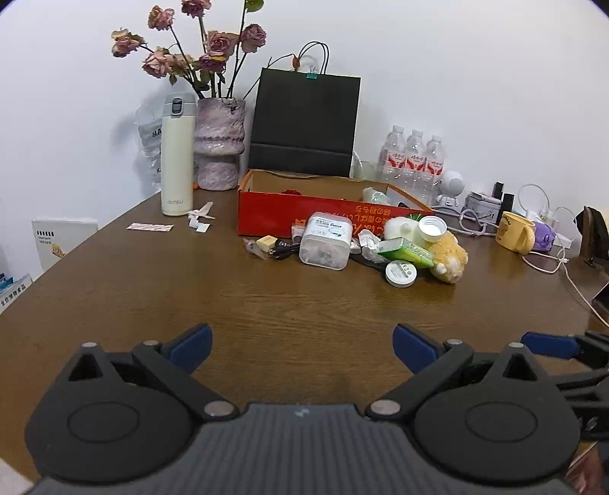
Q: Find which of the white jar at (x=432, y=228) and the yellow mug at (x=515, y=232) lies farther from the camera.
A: the yellow mug
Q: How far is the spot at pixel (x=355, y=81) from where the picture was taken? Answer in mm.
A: 585mm
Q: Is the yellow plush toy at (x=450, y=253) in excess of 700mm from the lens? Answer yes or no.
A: no
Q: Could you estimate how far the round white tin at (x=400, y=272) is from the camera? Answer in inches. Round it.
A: 14in
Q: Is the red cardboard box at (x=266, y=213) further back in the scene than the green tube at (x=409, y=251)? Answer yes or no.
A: yes
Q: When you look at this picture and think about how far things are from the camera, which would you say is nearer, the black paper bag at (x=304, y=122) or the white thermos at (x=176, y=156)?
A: the white thermos
